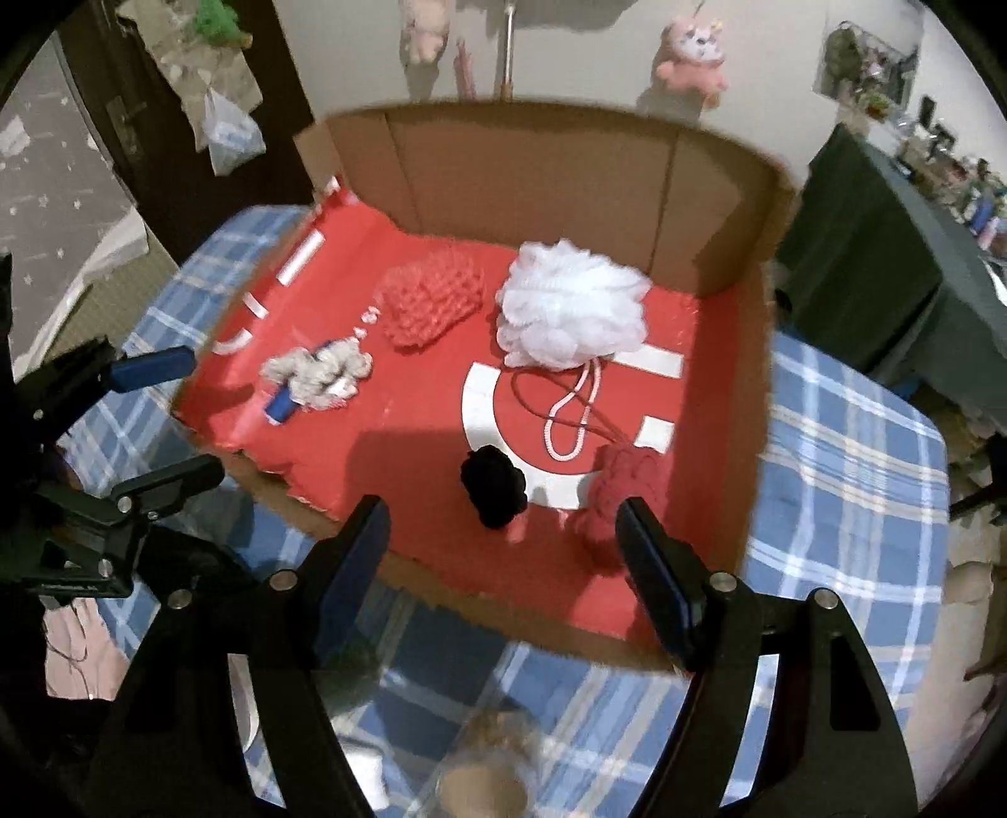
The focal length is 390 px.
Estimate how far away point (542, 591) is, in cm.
19.3
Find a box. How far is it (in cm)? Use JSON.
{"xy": [680, 202], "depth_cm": 21.4}
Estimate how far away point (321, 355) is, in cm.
23.6
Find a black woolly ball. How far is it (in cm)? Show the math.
Position in the image: (495, 484)
Edges: (478, 449), (512, 518)
Span in pixels = sqrt((512 - 478)**2 + (518 - 449)**2) = 77 px
Real span ~ 4.1 cm
Distance = focal length * real span / span in pixels = 390 * 4.1 / 77 = 20.8 cm
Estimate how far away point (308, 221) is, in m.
0.282
